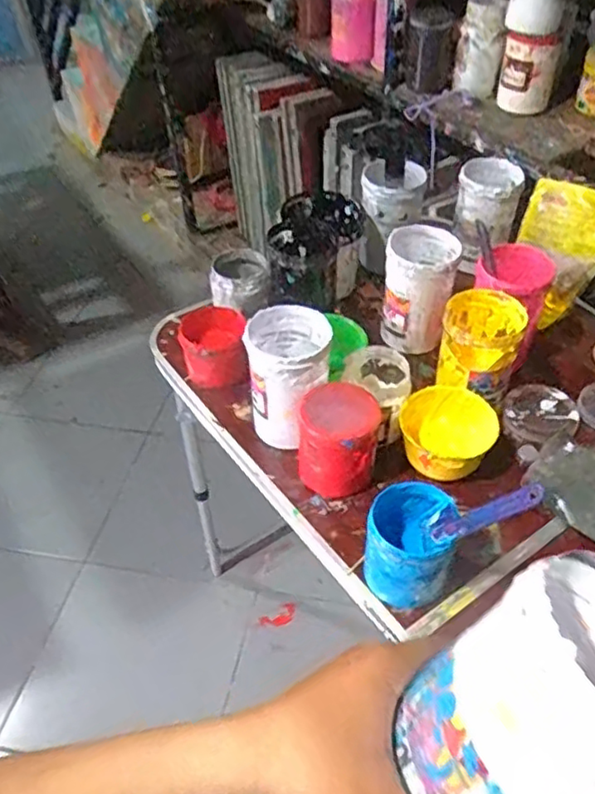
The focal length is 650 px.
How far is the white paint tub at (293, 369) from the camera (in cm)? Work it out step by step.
Edge pixels: (287, 304), (287, 450)
Real size ~ 17.2 cm
Size in pixels = 450 - 304 = 146 px
Depth = focal length * real size / size in pixels = 650 * 17.2 / 146 = 76.6 cm
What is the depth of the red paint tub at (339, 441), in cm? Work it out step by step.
Edge pixels: (339, 382), (339, 499)
Real size ~ 13.3 cm
Size in pixels = 499 - 382 = 117 px
Depth = focal length * real size / size in pixels = 650 * 13.3 / 117 = 73.9 cm
